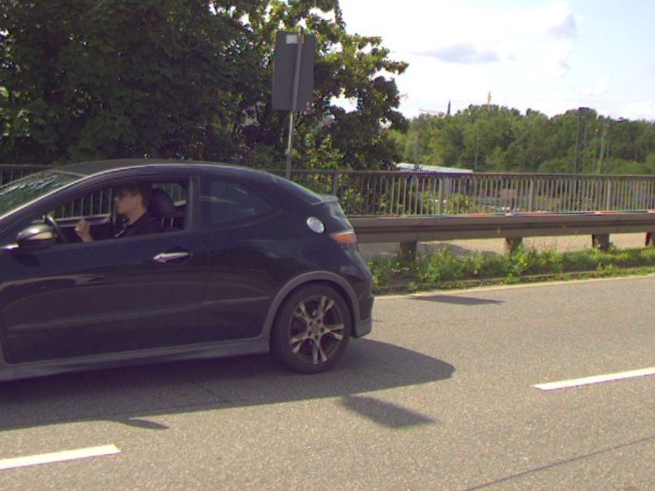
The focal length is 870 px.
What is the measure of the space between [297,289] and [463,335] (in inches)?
86.0

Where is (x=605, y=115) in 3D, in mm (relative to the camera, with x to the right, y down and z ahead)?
(15601, -7218, 51352)

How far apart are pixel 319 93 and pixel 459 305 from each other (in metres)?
11.1

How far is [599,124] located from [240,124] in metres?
37.7

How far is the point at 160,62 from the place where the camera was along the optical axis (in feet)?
41.8

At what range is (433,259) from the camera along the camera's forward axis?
11.0m

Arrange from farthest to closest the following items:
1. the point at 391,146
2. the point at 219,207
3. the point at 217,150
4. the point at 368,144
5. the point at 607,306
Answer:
the point at 391,146
the point at 368,144
the point at 217,150
the point at 607,306
the point at 219,207

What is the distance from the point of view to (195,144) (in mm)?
17692

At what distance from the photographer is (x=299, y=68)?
34.0 ft

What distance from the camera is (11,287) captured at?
16.1ft

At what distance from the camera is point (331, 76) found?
1802 cm

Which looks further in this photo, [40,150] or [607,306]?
[40,150]

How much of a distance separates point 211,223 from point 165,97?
23.5ft

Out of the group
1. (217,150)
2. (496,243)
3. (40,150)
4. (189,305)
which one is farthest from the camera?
(217,150)

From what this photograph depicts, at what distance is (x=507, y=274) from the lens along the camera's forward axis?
11542 mm

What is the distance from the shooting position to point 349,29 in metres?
20.0

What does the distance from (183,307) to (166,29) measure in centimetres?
836

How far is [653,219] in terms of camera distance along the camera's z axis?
1440 cm

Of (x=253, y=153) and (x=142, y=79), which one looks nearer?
(x=142, y=79)

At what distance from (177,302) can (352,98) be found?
468 inches

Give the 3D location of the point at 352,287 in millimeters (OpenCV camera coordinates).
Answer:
(162, 283, 6362)

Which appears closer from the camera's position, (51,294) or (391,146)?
(51,294)

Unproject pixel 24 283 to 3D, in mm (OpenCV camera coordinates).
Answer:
(-1784, 224, 4953)
